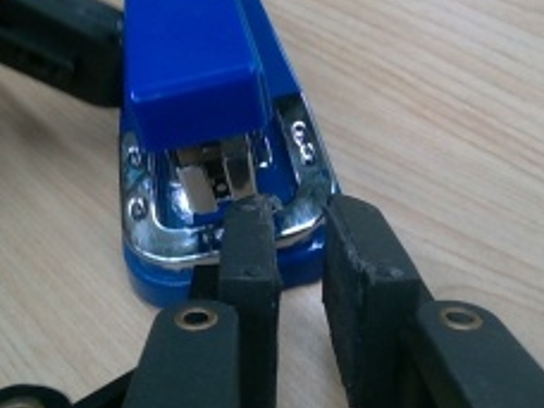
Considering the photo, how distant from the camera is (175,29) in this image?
9.6 cm

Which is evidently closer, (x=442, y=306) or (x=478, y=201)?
(x=442, y=306)

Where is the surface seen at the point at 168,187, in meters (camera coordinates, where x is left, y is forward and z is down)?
(0.027, 0.133, -0.004)

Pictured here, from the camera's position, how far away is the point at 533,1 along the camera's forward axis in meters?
0.186

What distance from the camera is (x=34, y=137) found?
170 mm

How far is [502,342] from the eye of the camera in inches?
2.52

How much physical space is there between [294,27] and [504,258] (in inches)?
4.39

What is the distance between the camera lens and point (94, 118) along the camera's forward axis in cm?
17.2

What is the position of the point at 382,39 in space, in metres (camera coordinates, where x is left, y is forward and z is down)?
(-0.038, 0.182, -0.057)

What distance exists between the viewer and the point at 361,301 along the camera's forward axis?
7.3cm

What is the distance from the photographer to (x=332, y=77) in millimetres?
173

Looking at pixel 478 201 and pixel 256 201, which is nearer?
pixel 256 201

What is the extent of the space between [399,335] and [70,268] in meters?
0.097

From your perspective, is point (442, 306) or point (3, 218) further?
point (3, 218)

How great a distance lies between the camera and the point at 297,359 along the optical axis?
0.387 ft

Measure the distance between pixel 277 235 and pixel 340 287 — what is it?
0.037 metres

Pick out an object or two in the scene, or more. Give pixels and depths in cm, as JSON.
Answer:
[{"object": "table", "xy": [528, 79], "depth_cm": 16.4}, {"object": "stapler", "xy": [196, 58], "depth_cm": 8.8}]

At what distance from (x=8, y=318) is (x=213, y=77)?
0.090m
